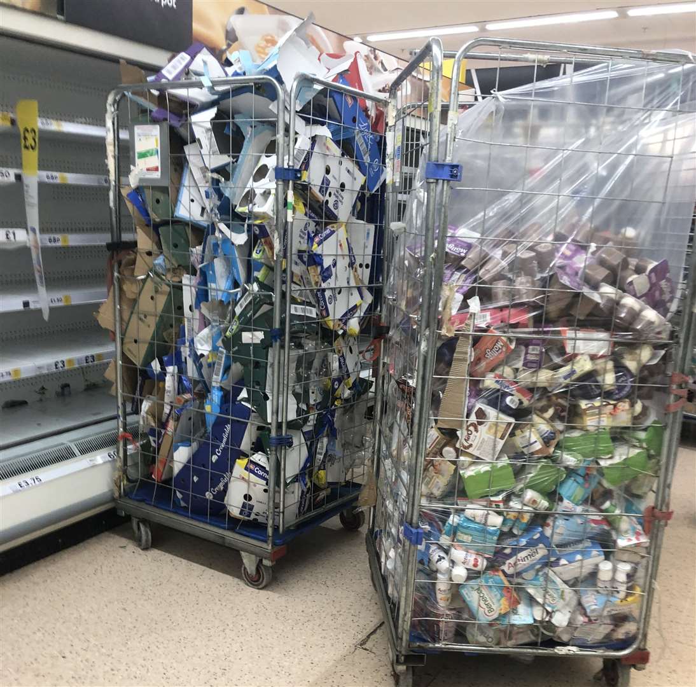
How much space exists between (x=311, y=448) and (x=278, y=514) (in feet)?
0.96

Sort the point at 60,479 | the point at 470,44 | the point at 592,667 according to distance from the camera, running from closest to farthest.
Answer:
the point at 470,44
the point at 592,667
the point at 60,479

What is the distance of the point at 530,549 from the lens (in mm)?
1815

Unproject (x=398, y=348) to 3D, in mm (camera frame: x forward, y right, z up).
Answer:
(2119, 170, -16)

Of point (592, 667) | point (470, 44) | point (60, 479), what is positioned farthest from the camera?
point (60, 479)

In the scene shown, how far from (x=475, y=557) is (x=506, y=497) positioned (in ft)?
0.64

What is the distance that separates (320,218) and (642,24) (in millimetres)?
7380

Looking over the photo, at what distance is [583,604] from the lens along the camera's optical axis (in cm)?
185

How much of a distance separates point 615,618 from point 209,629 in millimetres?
1332

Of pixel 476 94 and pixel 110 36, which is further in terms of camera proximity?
pixel 110 36

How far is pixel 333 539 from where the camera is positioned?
9.55 feet

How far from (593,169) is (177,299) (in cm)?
166

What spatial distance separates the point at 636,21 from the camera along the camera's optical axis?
7641 millimetres

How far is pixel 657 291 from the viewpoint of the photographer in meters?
1.72

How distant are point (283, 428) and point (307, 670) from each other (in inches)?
32.2

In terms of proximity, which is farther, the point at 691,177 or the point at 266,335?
the point at 266,335

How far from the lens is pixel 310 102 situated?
7.61 feet

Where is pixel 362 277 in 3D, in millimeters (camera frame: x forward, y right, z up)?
(2672, 63, 282)

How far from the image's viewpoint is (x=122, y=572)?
8.30ft

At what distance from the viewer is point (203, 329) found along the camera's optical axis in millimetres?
2551

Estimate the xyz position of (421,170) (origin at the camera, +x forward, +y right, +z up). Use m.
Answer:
(1.88, 0.22, 0.52)

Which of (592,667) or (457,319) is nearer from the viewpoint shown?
(457,319)

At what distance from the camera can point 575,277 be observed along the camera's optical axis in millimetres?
1715
